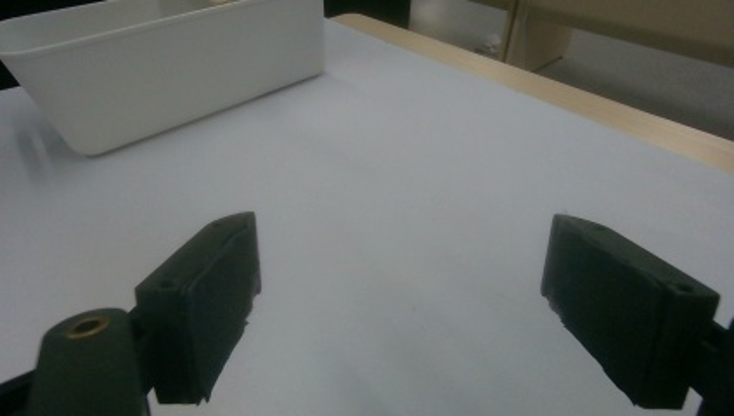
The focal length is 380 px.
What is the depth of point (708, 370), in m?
0.06
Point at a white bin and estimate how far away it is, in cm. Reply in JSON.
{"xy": [128, 66], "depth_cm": 30.0}
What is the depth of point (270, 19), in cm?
35.4
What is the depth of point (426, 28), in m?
2.49
